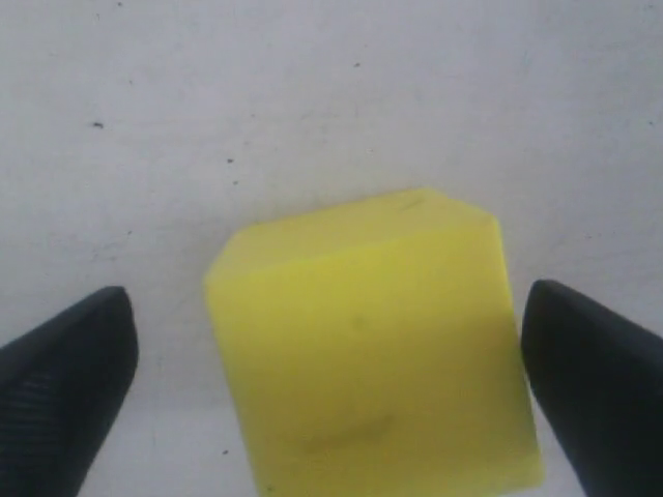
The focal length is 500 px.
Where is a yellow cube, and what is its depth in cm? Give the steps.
Pixel: (363, 315)
Edges: (229, 382), (515, 331)
Span in pixels = √((515 − 229)² + (382 − 331)²) = 291 px
True span ≈ 5.7 cm
Distance from the camera = focal length × true span ÷ span in pixels = 500 × 5.7 ÷ 291 = 9.8 cm
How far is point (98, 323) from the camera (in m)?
0.105
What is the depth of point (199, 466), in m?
0.163
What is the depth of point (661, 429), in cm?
7.5
